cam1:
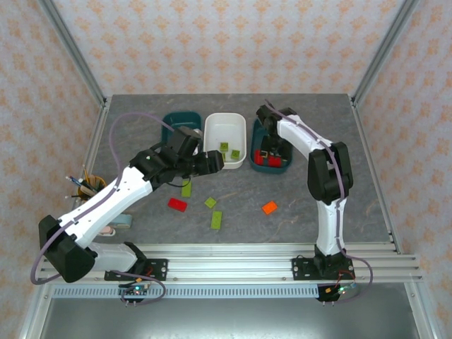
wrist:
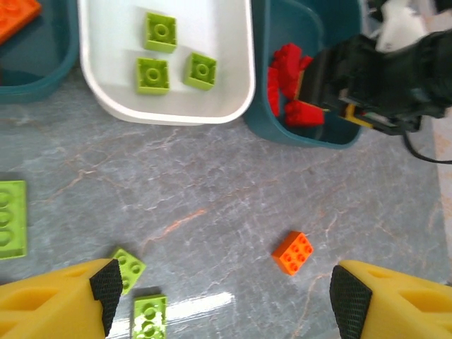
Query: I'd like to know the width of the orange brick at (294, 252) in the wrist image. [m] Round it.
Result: 0.04
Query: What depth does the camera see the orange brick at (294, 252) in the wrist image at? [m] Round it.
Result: 0.35
